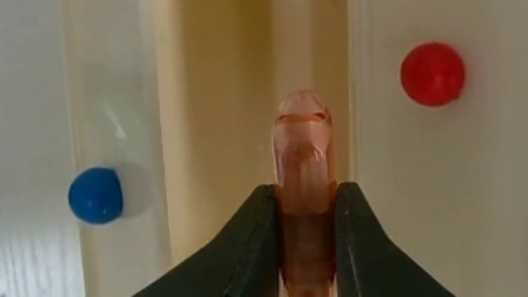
Prompt: For the blue knob at <95, 191> and the translucent orange highlighter at <305, 178>, which is farther from the camera?
Response: The farther one is the blue knob.

